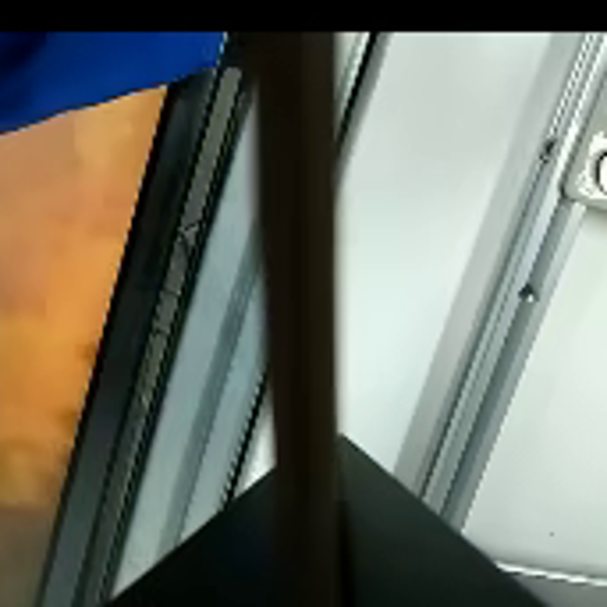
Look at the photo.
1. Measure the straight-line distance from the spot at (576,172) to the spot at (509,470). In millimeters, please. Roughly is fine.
~136 mm.
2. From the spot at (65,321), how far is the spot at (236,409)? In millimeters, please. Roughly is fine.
~79 mm.
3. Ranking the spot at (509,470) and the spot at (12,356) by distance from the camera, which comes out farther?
The spot at (509,470).
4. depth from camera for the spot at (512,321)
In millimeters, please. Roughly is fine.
~359 mm.
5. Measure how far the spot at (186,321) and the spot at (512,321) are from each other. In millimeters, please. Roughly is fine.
~136 mm.
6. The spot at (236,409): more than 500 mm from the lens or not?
No.
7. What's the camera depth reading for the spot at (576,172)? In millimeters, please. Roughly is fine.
~339 mm.
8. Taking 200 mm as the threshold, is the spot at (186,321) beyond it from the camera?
Yes.
